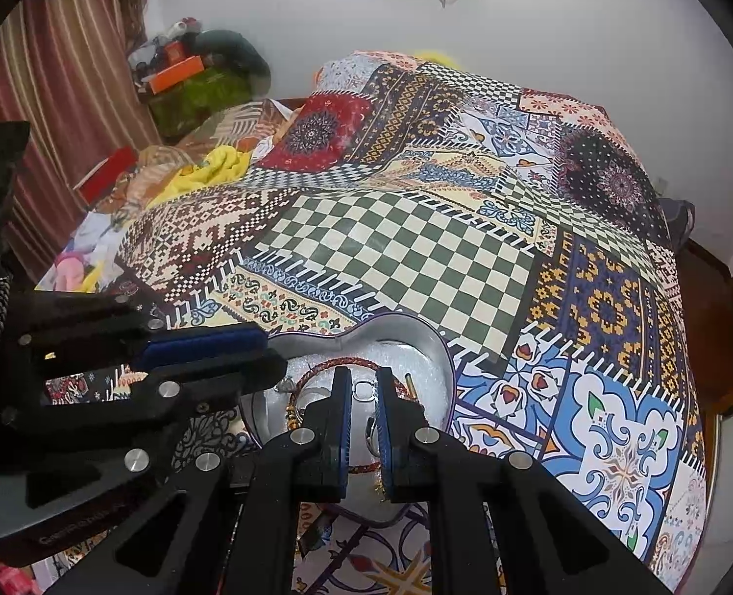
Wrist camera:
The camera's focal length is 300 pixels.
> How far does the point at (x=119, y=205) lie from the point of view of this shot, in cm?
62.0 centimeters
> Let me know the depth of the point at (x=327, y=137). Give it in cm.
49.1 centimeters
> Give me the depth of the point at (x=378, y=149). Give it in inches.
18.2 inches
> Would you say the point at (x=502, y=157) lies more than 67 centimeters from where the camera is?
no
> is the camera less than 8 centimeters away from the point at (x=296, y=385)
no
